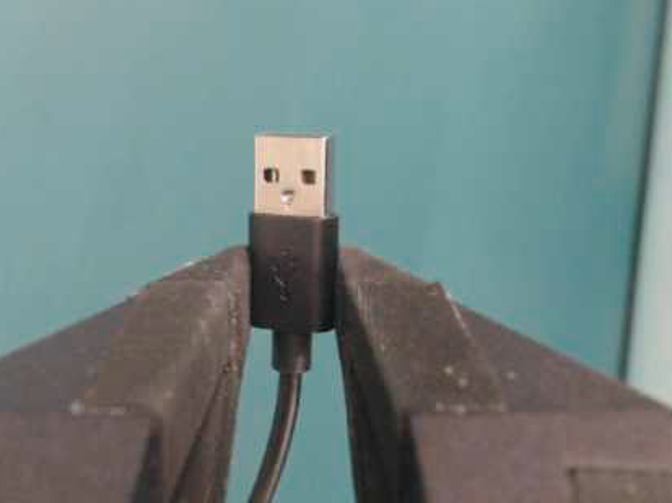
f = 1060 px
Find the distance between pixel 272,46 and the camera. Answer in a sentence.
Answer: The range from the camera to pixel 272,46 is 33.2 centimetres.
Find the USB and give the pixel.
Answer: 293,227
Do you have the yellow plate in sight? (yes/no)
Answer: no
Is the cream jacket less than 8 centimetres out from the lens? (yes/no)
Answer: There isn't a cream jacket in this view.
